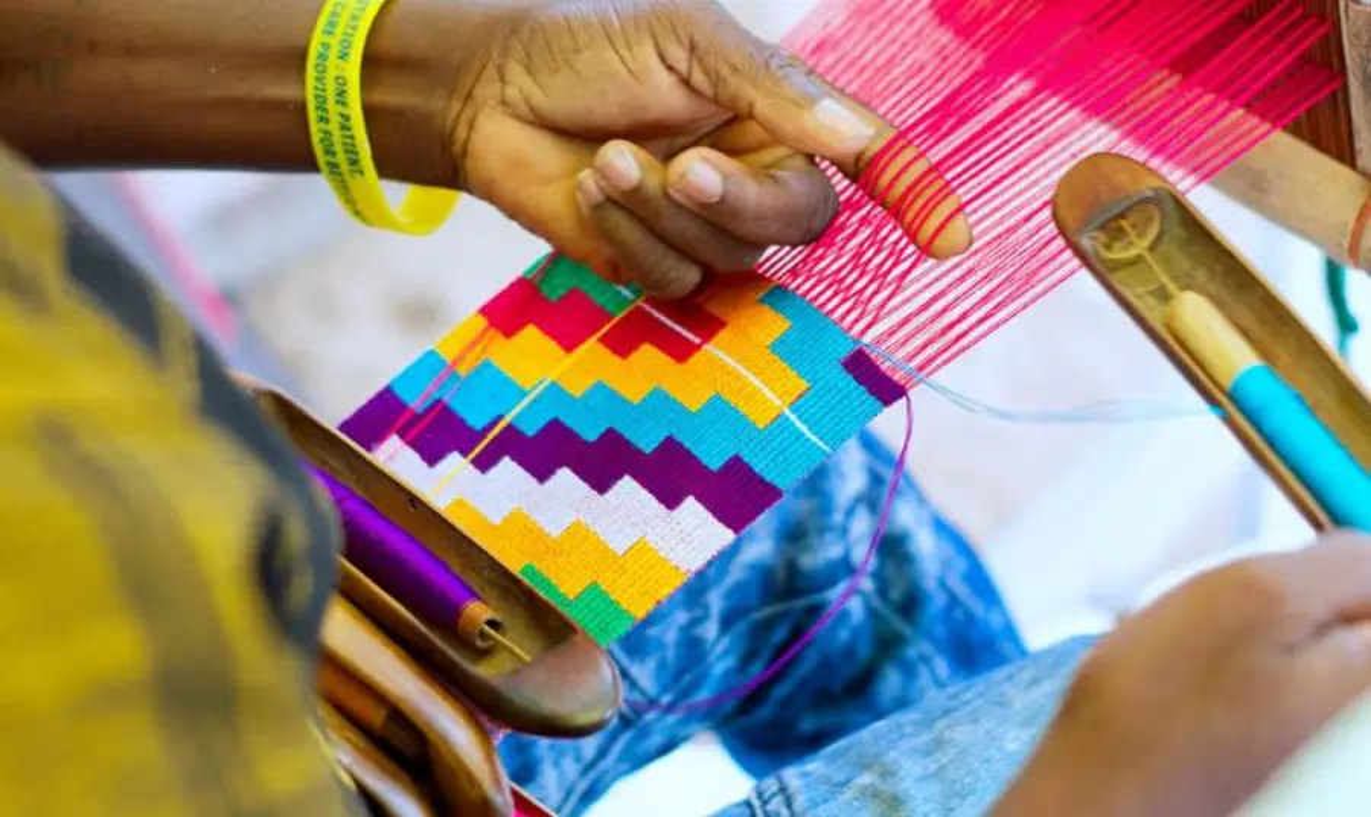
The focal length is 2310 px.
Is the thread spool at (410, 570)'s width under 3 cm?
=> Yep.
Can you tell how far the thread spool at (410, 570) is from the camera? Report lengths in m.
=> About 0.581 m.
